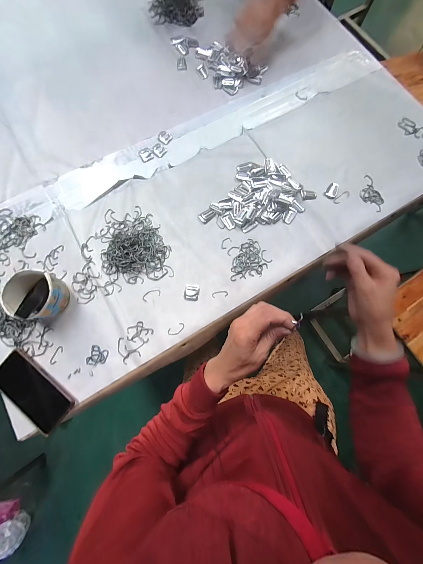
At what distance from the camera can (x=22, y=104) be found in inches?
23.22

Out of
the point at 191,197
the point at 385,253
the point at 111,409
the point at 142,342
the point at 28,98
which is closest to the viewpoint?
the point at 142,342

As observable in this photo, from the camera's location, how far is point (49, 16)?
66.1cm

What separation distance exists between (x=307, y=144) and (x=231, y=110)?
0.220 meters

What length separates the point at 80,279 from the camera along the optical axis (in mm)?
493

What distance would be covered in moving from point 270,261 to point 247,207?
0.140 meters

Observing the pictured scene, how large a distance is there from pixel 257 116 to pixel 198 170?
0.223 meters

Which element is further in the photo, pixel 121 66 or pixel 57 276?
pixel 121 66

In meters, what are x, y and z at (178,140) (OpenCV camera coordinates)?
(-0.086, -0.368, 0.575)

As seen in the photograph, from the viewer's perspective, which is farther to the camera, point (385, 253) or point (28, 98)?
point (385, 253)

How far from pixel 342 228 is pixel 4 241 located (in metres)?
0.782

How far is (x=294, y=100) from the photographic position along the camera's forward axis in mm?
602

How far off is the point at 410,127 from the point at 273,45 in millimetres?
446

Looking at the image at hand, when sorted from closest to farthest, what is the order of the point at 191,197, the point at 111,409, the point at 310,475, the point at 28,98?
the point at 310,475 < the point at 191,197 < the point at 28,98 < the point at 111,409

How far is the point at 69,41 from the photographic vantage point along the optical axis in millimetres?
646

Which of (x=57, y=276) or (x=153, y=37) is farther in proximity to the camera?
(x=153, y=37)

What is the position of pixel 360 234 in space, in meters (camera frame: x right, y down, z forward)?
(0.344, -0.109, 0.510)

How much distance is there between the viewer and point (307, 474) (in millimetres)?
252

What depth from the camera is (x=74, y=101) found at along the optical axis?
23.62 inches

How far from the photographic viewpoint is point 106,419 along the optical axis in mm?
1080

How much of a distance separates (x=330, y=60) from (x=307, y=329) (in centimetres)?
105.1

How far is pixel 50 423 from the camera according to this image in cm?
42.0

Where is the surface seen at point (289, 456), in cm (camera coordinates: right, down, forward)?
(9.5, 21.4, 27.1)
